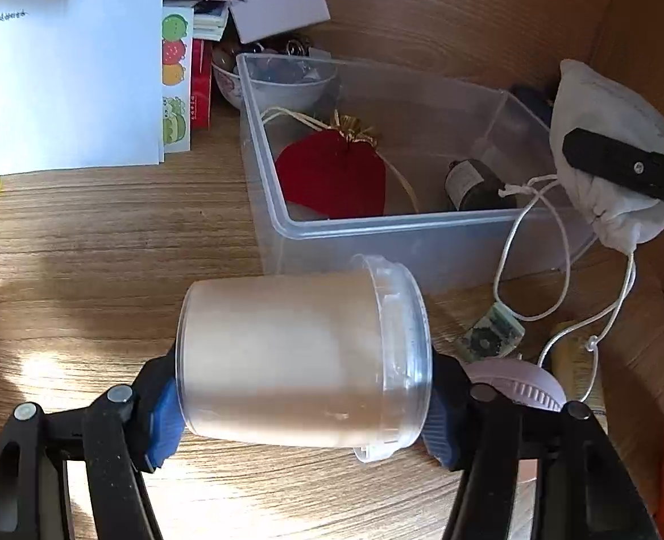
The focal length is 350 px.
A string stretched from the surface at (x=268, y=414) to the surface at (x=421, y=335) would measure 45 mm.
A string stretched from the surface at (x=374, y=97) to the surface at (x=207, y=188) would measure 146 mm.
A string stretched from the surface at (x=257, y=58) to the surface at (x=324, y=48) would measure 135 mm.
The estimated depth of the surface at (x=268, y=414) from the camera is 85 mm.
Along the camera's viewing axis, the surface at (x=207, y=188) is 215 mm out.
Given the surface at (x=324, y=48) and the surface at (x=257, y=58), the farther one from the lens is the surface at (x=324, y=48).
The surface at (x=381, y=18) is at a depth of 282 mm.
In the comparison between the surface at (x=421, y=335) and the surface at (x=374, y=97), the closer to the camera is the surface at (x=421, y=335).
